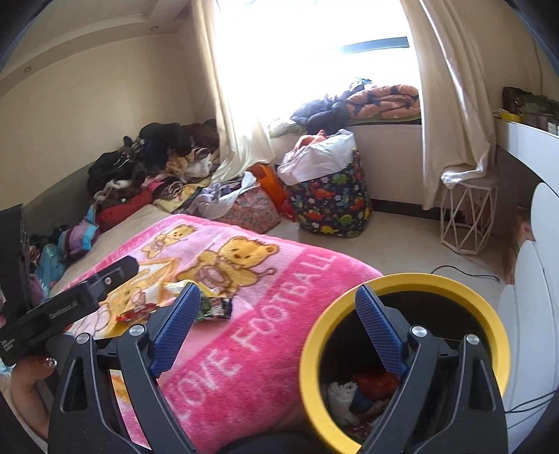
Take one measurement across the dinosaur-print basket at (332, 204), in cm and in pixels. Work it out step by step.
Real size ≈ 49.3 cm
Edge pixels: (299, 222), (366, 187)
Size in the image = sqrt((366 - 299)^2 + (222 - 187)^2) = 76 px
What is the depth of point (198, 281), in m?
0.429
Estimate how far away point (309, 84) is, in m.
1.702
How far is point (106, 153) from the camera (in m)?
1.421
